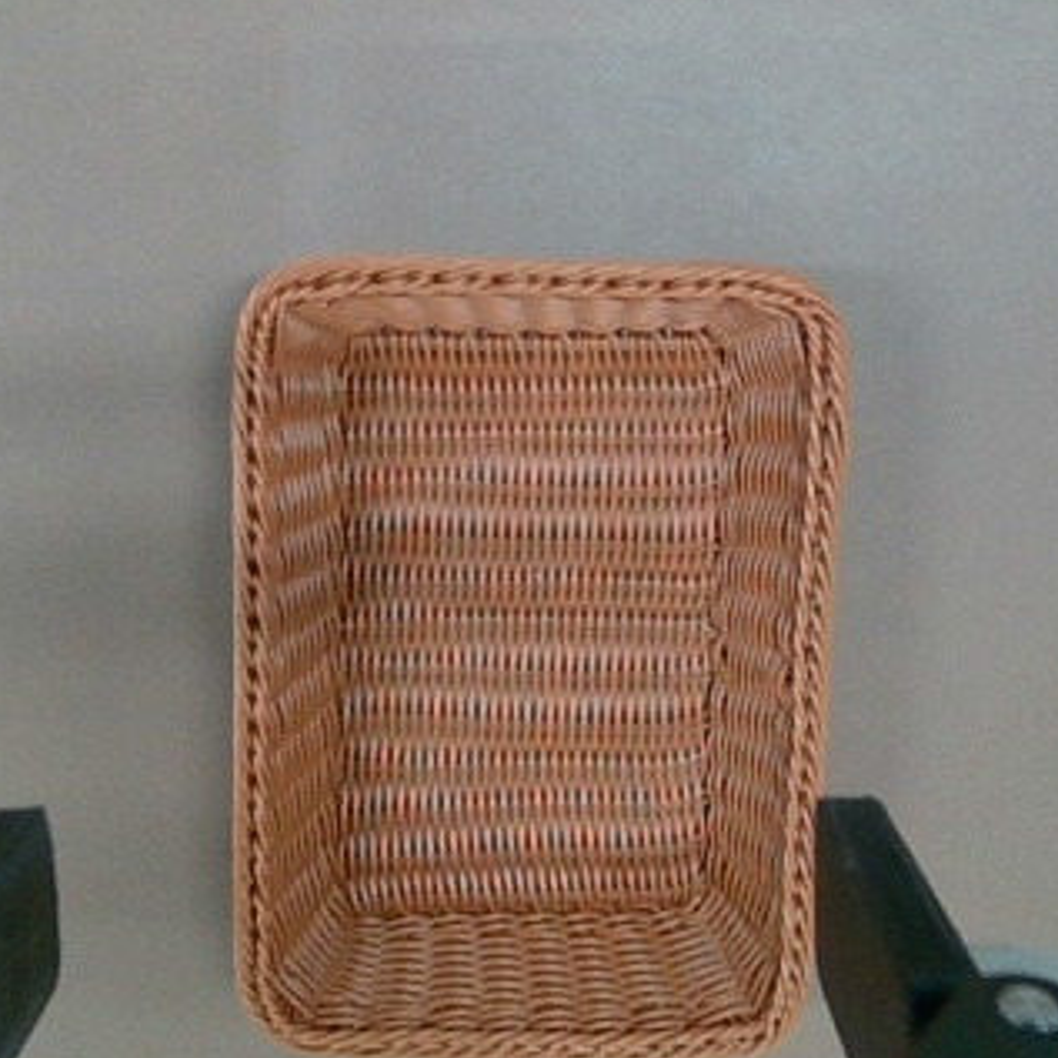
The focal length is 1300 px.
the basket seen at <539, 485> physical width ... 242 mm
